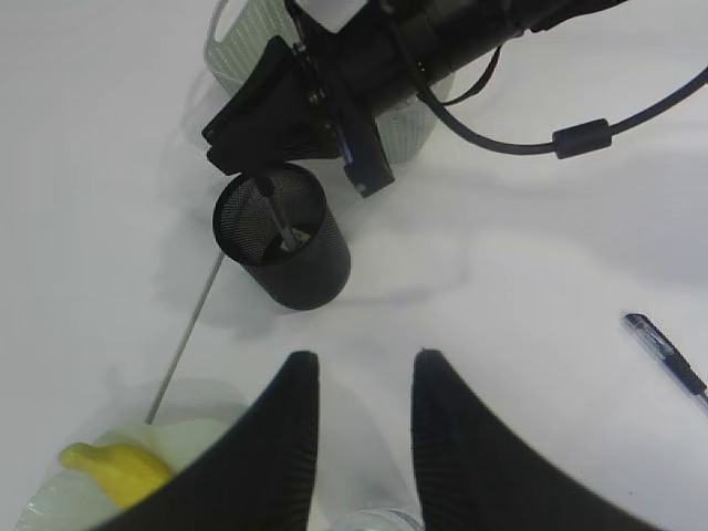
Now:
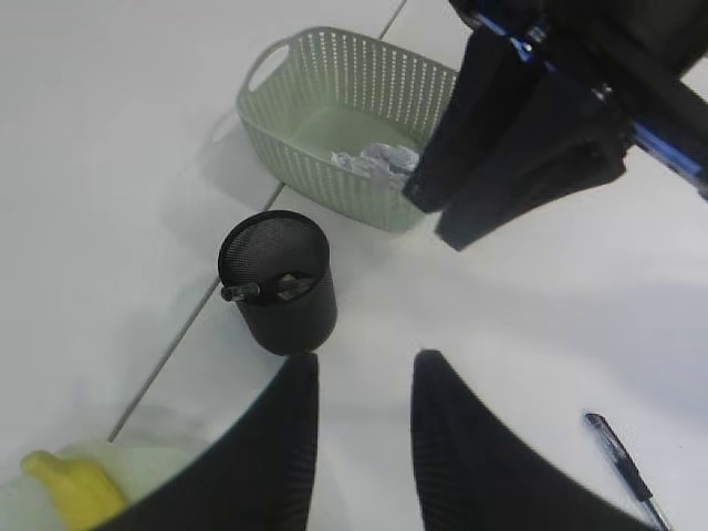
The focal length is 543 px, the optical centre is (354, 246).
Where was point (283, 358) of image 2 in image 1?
[304, 312]
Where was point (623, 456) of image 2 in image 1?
[671, 352]
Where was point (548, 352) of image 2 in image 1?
[576, 258]
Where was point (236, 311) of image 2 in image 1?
[246, 273]
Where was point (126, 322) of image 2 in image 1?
[143, 302]
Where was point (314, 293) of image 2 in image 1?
[319, 240]
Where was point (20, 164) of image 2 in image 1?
[10, 164]
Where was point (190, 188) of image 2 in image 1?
[181, 156]
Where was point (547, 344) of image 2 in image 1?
[574, 250]
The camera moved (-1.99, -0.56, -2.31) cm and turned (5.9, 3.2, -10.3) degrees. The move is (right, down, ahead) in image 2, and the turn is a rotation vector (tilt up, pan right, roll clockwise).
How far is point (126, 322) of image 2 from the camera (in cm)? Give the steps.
Match in image 1: (143, 302)
Lens distortion: small
Corrected for the turn = (143, 302) rotated by (-5.9, -3.2, 10.3) degrees = (92, 318)
Parallax in x = 92 - 126 = -34 px
Pixels from centre = 92 - 354 = -262 px
Depth = (focal length * move right - pixels from centre * move ahead) / parallax = (543 * (-1.99) - (-262) * (-2.31)) / (-34) = (-1080.57 - 605.22) / (-34) = -1685.79 / (-34) = 49.6 cm
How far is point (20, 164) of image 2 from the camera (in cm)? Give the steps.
Match in image 1: (10, 164)
Lens distortion: small
Corrected for the turn = (10, 164) rotated by (-5.9, -3.2, 10.3) degrees = (-12, 154)
Parallax in x = -12 - 20 = -32 px
Pixels from centre = -12 - 354 = -366 px
Depth = (focal length * move right - pixels from centre * move ahead) / parallax = (543 * (-1.99) - (-366) * (-2.31)) / (-32) = (-1080.57 - 845.46) / (-32) = -1926.03 / (-32) = 60.2 cm
